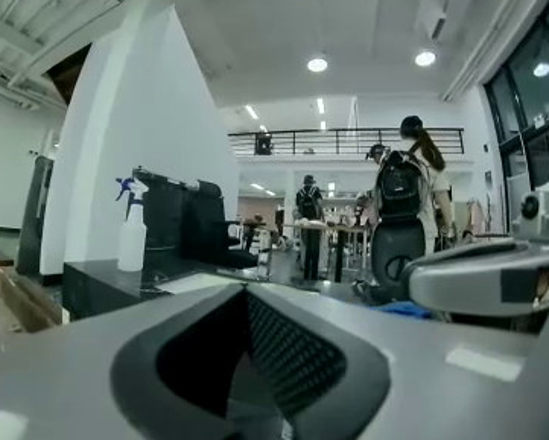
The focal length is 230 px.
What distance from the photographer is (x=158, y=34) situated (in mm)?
1086

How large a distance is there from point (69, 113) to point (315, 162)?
541.9cm

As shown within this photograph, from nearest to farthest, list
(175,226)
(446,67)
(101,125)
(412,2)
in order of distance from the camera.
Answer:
(101,125), (175,226), (412,2), (446,67)

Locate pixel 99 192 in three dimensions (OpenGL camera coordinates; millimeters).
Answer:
(-843, 104, -924)

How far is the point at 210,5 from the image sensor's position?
12.624 feet

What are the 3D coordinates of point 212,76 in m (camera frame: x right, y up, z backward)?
(-2.002, 4.679, -6.409)

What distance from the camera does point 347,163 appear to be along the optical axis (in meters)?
5.767

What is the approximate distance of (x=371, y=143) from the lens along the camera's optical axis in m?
6.194

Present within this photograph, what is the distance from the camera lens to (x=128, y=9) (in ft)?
3.146

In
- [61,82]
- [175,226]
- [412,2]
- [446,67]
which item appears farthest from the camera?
[446,67]

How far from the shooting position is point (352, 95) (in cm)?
600.0

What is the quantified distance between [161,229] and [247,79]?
6.523 m

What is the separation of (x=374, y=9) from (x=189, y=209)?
19.915ft

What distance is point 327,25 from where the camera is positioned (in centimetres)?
450.7

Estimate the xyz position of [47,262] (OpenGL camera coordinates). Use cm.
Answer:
(-177.4, -43.2, -135.3)

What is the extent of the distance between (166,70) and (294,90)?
16.175 feet

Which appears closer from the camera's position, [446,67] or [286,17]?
[286,17]

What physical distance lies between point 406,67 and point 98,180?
26.364ft

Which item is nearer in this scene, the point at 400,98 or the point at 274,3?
the point at 274,3

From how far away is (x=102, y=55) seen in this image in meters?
1.343

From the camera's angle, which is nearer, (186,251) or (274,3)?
(186,251)

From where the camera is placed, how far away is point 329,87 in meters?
6.058

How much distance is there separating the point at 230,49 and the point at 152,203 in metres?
6.108
